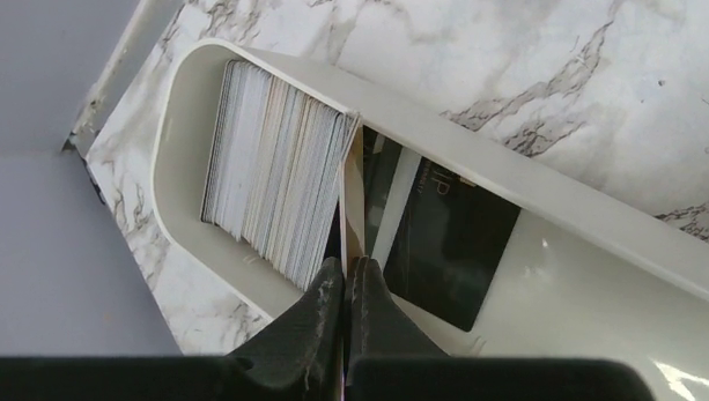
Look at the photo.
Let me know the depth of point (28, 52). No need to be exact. 37 cm.
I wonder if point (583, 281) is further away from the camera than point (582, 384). Yes.
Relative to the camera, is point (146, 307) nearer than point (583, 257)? No.
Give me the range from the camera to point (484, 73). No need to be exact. 23 cm.
